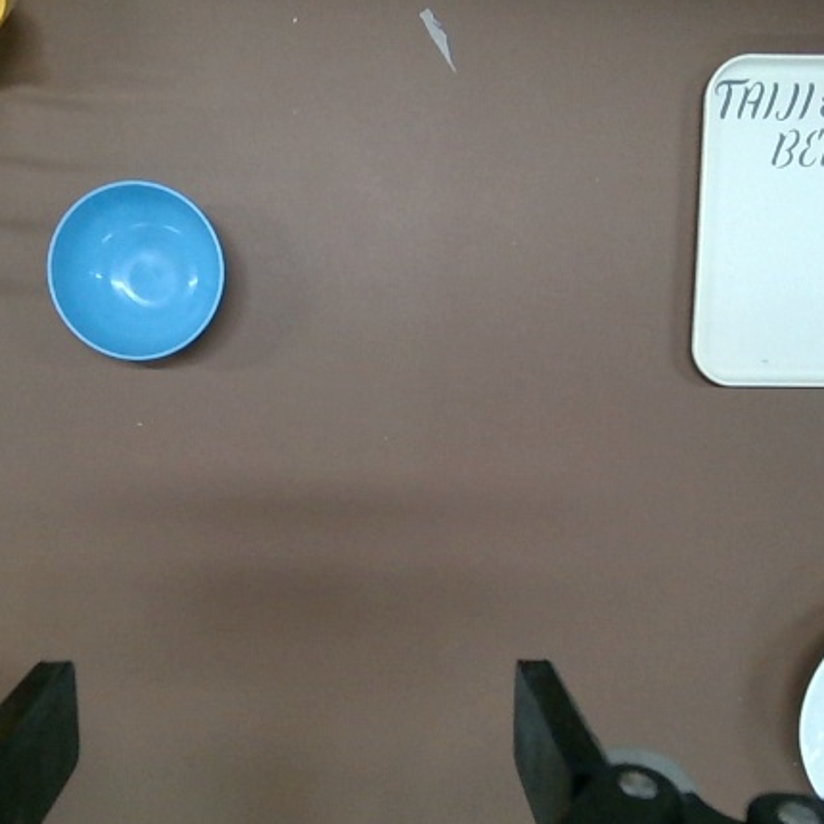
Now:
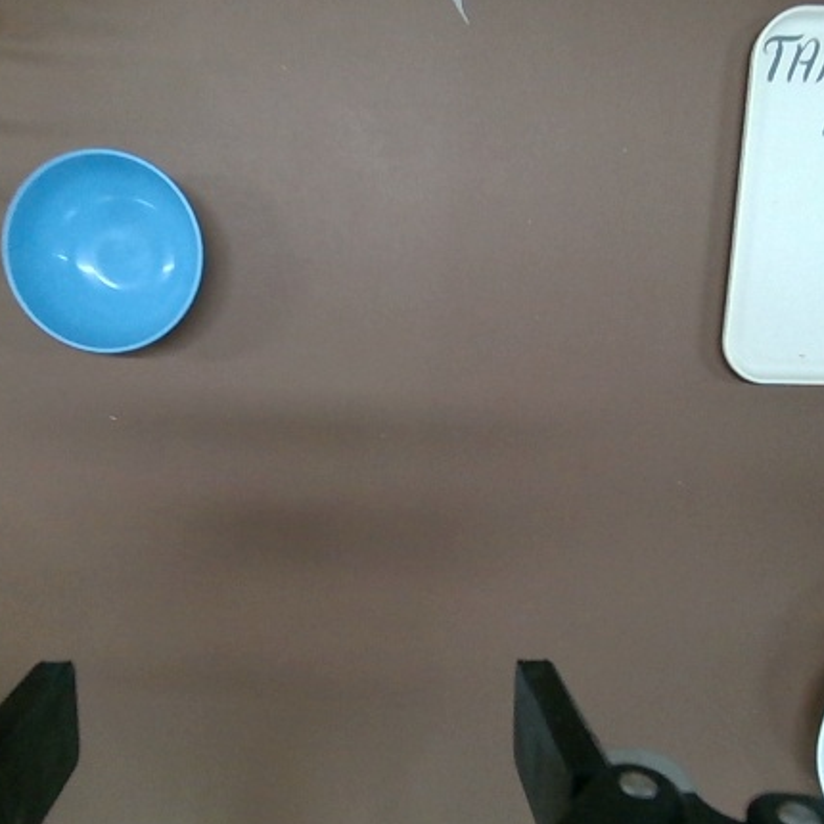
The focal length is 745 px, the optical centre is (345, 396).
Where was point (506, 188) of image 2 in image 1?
[493, 214]
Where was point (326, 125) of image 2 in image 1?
[332, 160]
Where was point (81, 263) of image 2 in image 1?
[115, 282]
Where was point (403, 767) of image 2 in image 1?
[409, 756]
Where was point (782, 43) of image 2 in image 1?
[731, 85]
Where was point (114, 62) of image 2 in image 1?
[145, 108]
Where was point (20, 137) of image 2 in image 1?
[62, 173]
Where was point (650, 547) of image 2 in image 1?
[635, 540]
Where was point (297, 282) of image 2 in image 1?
[307, 299]
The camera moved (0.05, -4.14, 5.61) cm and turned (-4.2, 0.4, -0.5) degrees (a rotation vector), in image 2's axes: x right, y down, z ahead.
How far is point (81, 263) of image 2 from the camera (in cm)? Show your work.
In image 1: (115, 282)
Lens distortion: small
With the camera's turn undone = (115, 282) rotated by (4.2, -0.4, 0.5) degrees = (107, 223)
Parallax in y = 223 - 263 = -40 px
Pixels from centre = 223 - 396 = -173 px
Depth = (focal length * move down - pixels from centre * move ahead) / parallax = (745 * (-4.14) - (-173) * 5.61) / (-40) = (-3084.3 - (-970.53)) / (-40) = -2113.77 / (-40) = 52.8 cm
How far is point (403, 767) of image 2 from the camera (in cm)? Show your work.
In image 1: (409, 756)
Lens distortion: small
With the camera's turn undone = (409, 756) rotated by (4.2, -0.4, 0.5) degrees = (399, 691)
Parallax in y = 691 - 767 = -76 px
Pixels from centre = 691 - 396 = 295 px
Depth = (focal length * move down - pixels from centre * move ahead) / parallax = (745 * (-4.14) - 295 * 5.61) / (-76) = (-3084.3 - 1654.95) / (-76) = -4739.25 / (-76) = 62.4 cm
